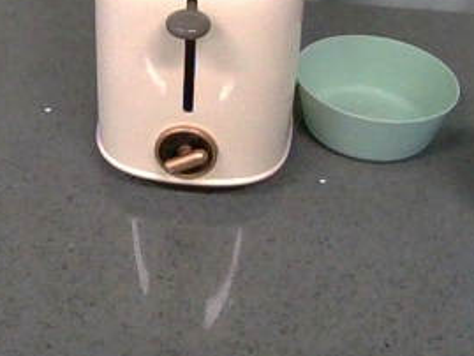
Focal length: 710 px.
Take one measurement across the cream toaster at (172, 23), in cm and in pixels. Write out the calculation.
Real size ≈ 12.1 cm
Opposite edges: (95, 19), (301, 31)
Apparent size = √((301 - 95)² + (31 - 19)²) = 206 px
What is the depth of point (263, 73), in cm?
41.1
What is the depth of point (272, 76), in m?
0.417
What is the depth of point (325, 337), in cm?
37.3
